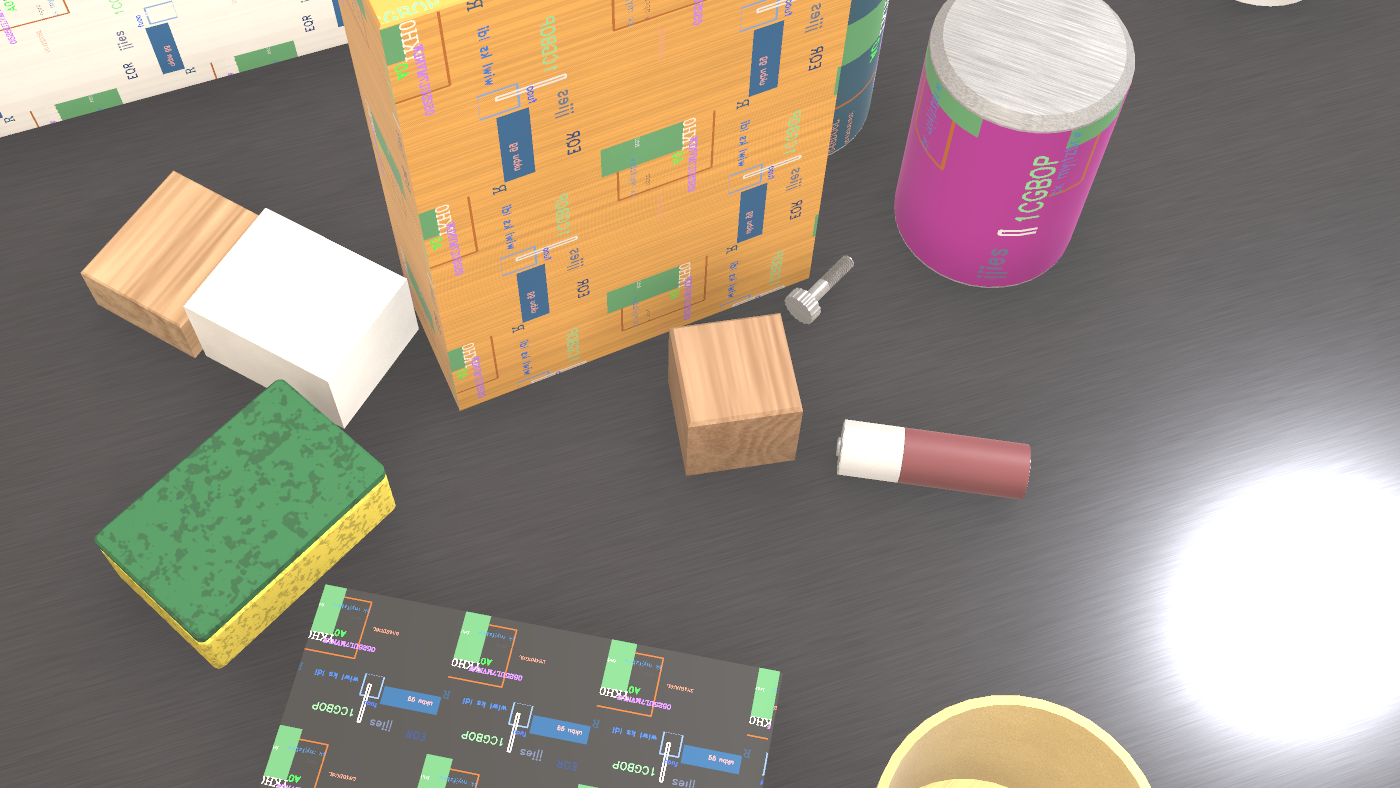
Distance (the bolt near (810, 298), the battery near (933, 459)): 9 centimeters
true distance the can near (1009, 134) to the cube near (734, 394): 13 centimeters
est. distance point (10, 22) to point (1282, 705): 54 centimeters
